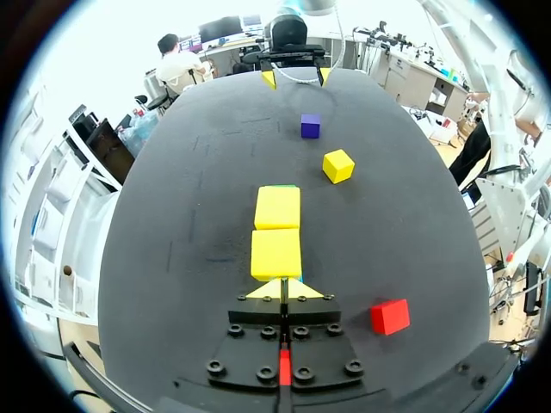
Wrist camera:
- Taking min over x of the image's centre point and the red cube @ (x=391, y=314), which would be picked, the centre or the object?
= the centre
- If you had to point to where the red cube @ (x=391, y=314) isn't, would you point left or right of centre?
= left
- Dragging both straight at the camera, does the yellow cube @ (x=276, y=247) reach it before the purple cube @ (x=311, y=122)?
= yes
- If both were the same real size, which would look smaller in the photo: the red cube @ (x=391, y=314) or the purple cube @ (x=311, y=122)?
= the purple cube
